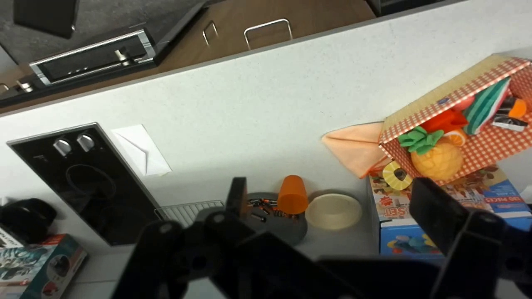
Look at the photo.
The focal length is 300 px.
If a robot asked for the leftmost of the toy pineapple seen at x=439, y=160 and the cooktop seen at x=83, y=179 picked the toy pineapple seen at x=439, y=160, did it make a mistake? yes
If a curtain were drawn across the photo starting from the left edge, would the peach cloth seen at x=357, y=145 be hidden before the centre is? no
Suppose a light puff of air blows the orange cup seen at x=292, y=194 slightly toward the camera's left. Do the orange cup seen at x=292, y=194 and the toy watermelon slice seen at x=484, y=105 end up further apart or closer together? further apart
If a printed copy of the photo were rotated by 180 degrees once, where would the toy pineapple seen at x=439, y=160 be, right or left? left
